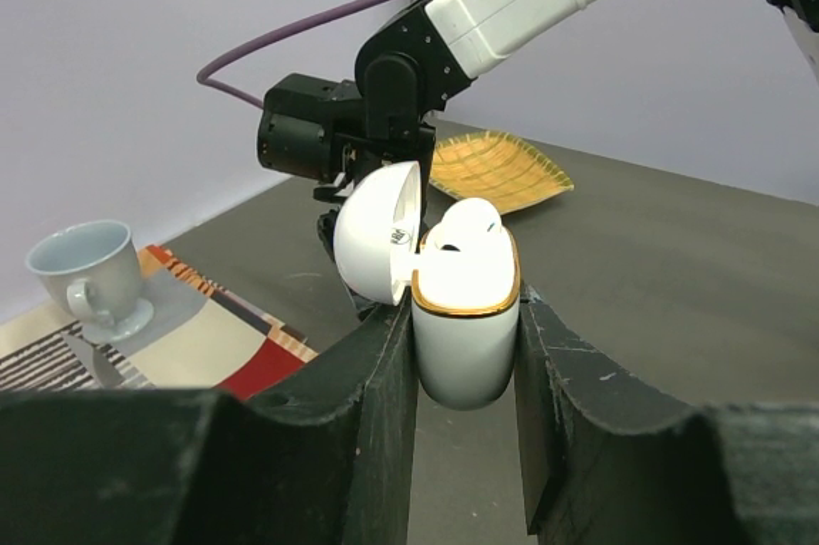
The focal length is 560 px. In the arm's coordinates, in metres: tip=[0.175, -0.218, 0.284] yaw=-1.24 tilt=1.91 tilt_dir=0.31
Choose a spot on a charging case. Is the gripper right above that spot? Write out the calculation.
Charging case: at (460, 272)
Going straight down, the gripper lands at: (466, 295)
Gap right in the image ≈ 0.000 m
Gap up in the image ≈ -0.027 m, after correcting for the viewing angle (in raw pixels, the point is above the landing spot)
Image right, in the arm's axes = (cos(yaw), sin(yaw)) = (cos(-1.24), sin(-1.24)) = (0.325, -0.946)
Image up, in the arm's axes = (-sin(yaw), cos(yaw)) = (0.946, 0.325)
Move = gap right × image right + gap up × image up = 0.000 × (0.325, -0.946) + (-0.027) × (0.946, 0.325) = (-0.026, -0.009) m
New position = tip + move = (0.175, -0.218) + (-0.026, -0.009) = (0.149, -0.227) m
Distance to move = √((-0.026)² + (-0.009)²) = 0.028 m
Lined up (within 0.02 m)? 0.028 ≥ 0.02, so no
